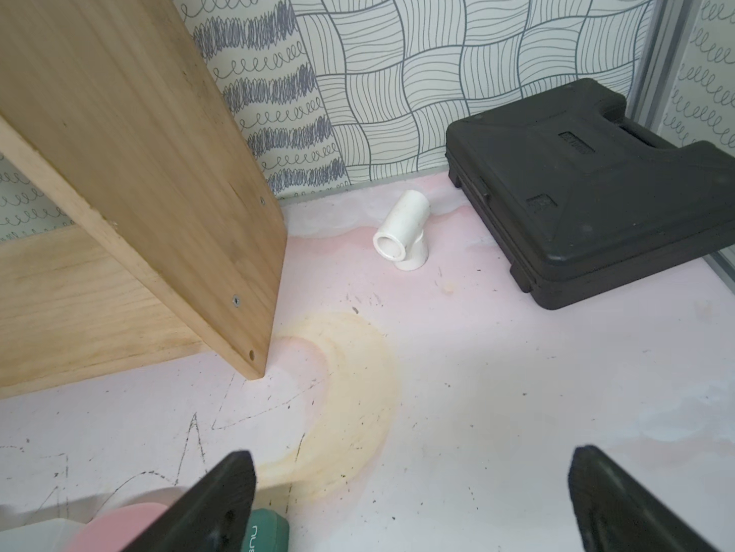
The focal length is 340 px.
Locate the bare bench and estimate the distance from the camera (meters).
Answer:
(505,368), 0.252 meters

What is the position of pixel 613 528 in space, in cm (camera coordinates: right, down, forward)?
(5.3, 5.0, 6.7)

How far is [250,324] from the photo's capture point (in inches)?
12.06

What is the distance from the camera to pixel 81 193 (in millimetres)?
179

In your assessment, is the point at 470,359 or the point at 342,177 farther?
the point at 342,177

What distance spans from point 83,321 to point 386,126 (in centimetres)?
36.1

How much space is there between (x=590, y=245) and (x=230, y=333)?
27.5cm

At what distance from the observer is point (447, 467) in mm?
222

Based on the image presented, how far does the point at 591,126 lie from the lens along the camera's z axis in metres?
0.309

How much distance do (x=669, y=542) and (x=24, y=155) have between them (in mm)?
245

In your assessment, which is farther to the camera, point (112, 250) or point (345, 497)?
point (345, 497)

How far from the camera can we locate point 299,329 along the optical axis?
33.4 cm

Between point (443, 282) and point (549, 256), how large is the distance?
10.8cm

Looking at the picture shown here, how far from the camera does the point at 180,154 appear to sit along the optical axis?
0.255 meters

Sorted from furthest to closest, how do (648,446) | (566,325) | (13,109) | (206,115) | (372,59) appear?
(372,59)
(206,115)
(566,325)
(648,446)
(13,109)

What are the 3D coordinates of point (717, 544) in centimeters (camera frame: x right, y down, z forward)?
(18.5, 13.3, 15.9)

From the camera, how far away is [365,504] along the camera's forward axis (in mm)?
225

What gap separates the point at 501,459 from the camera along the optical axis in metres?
0.216
